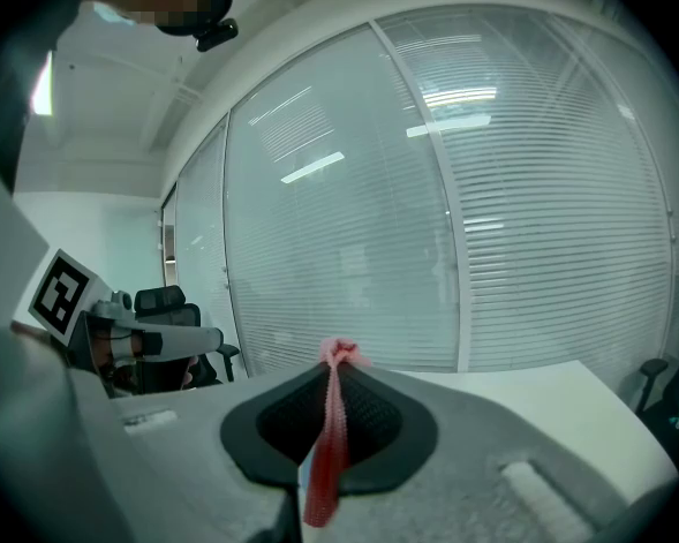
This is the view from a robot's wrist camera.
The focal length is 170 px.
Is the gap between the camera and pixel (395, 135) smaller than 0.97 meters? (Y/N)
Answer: Y
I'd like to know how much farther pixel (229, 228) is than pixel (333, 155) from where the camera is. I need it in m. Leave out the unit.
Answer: 0.306
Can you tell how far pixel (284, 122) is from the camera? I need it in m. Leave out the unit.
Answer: 0.685
